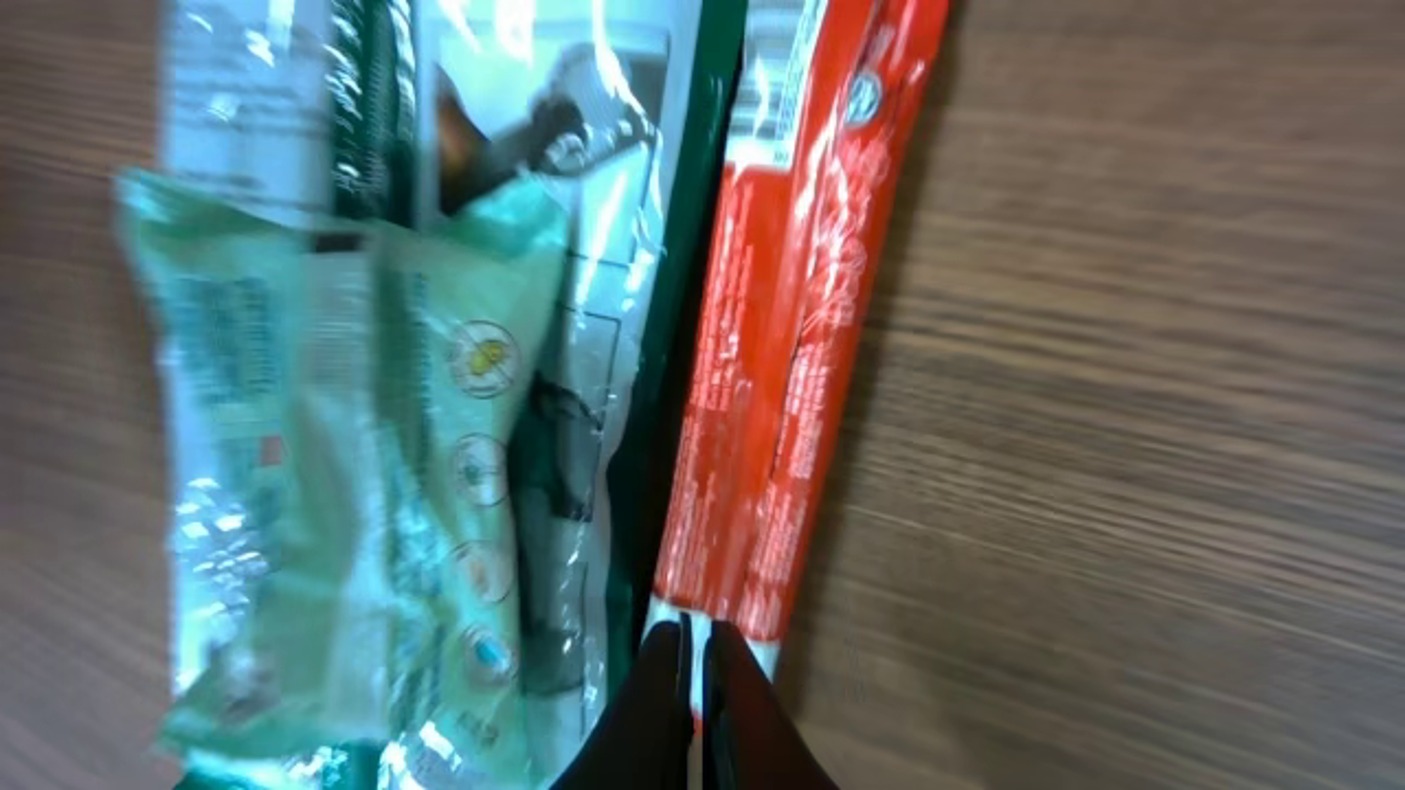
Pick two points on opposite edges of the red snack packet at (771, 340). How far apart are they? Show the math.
True span ≈ 2.7 cm
Endpoints: (702, 323), (853, 361)
Apparent span = √((853 - 702)² + (361 - 323)²) = 156 px
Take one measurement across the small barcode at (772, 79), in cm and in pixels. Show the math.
True span ≈ 1.1 cm
Endpoints: (744, 74), (804, 86)
Apparent span = √((804 - 744)² + (86 - 74)²) = 61 px
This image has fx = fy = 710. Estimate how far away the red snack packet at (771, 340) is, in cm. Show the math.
Depth = focal length × true span / apparent span = 710 × 2.7 / 156 = 12.3 cm
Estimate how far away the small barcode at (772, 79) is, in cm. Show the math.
Depth = focal length × true span / apparent span = 710 × 1.1 / 61 = 12.8 cm
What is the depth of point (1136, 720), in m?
0.123
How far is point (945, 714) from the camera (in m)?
0.134
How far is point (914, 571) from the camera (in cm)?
13.2
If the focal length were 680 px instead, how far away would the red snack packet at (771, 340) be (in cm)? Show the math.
Depth = focal length × true span / apparent span = 680 × 2.7 / 156 = 11.8 cm
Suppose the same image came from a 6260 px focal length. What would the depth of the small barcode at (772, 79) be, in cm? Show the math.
Depth = focal length × true span / apparent span = 6260 × 1.1 / 61 = 112.9 cm
